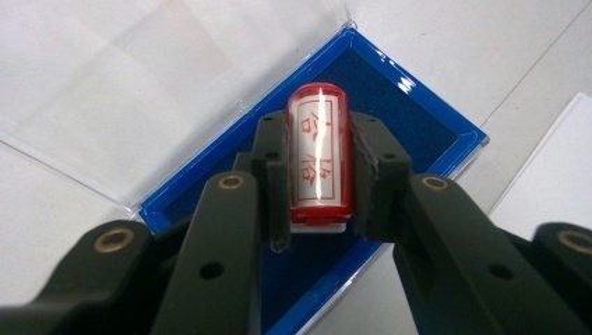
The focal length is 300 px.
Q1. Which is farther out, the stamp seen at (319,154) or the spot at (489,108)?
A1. My answer is the spot at (489,108).

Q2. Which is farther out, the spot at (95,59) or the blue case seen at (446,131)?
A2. My answer is the spot at (95,59).

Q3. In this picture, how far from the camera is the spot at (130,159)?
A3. Roughly 154mm from the viewpoint.

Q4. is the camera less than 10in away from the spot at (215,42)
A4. yes

